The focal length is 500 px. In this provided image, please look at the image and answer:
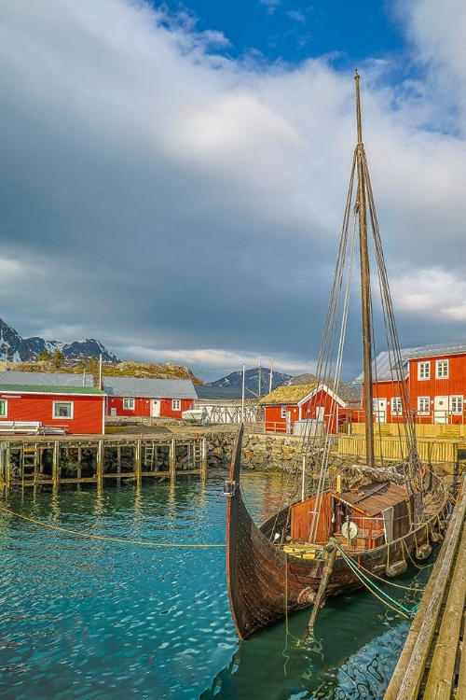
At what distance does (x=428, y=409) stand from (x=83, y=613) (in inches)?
1487

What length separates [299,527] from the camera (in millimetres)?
16688

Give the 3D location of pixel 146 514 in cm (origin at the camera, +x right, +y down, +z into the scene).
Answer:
(-462, 882, 2692)

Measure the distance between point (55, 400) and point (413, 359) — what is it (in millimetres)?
32306

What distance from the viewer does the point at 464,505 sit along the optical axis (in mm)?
19812

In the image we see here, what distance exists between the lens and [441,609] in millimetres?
9633

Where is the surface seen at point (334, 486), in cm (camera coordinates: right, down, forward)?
(352, 475, 1747)

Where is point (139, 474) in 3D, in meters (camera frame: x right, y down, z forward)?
(-6.82, 9.06, 36.56)

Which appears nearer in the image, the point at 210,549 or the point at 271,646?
the point at 271,646

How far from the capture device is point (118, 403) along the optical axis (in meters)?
66.0

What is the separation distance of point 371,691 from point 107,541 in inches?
540

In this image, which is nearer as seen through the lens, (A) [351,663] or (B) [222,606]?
(A) [351,663]

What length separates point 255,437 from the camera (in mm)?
50938

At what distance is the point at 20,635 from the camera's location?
42.6 ft

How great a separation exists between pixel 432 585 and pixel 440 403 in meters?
35.9

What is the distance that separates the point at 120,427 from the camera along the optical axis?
181 ft

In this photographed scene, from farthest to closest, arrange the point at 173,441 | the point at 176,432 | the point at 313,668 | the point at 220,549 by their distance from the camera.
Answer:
the point at 176,432, the point at 173,441, the point at 220,549, the point at 313,668

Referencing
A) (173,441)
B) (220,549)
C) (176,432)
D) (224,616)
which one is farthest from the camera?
(176,432)

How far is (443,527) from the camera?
2200 cm

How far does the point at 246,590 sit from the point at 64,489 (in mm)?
25778

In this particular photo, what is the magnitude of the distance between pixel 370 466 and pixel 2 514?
18979 mm

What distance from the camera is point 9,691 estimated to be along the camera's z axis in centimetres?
1052

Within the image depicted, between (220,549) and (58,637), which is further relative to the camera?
(220,549)
